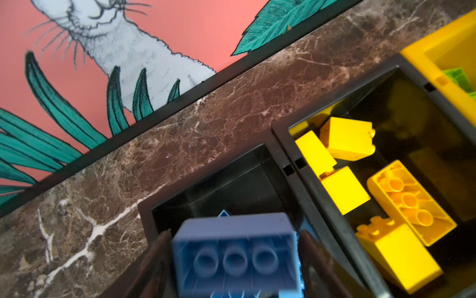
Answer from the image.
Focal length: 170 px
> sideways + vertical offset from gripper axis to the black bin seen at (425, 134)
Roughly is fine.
right 160 millimetres, up 32 millimetres
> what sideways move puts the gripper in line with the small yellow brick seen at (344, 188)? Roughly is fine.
right 104 millimetres
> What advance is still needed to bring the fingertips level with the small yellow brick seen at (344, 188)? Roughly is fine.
~57 millimetres
